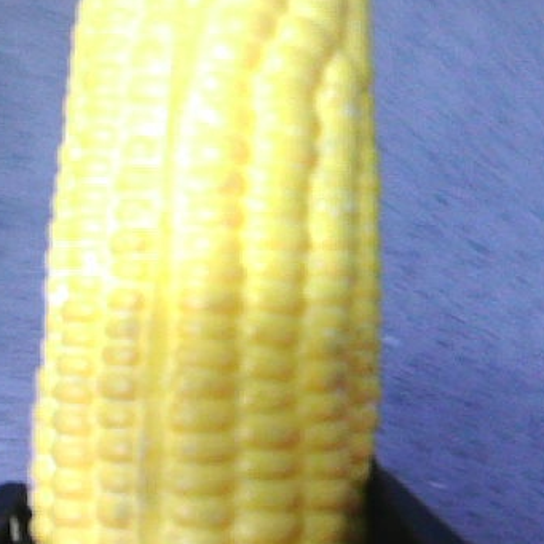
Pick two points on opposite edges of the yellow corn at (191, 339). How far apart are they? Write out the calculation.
Real size ≈ 4.1 cm
Endpoints: (45, 339), (375, 339)
Size in the image = 375 - 45 = 330 px
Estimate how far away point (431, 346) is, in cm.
30.9
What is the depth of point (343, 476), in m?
0.09
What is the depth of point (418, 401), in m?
0.30
